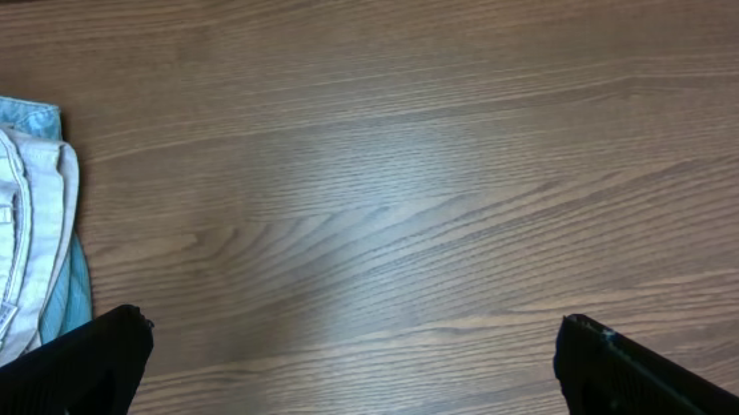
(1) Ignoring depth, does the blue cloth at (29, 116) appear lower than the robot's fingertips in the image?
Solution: no
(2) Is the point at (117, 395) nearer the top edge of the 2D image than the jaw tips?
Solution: no
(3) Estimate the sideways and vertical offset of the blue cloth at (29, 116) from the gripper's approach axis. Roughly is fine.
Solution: left 28 cm; down 4 cm
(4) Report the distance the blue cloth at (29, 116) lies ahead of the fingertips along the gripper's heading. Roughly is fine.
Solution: 28 cm
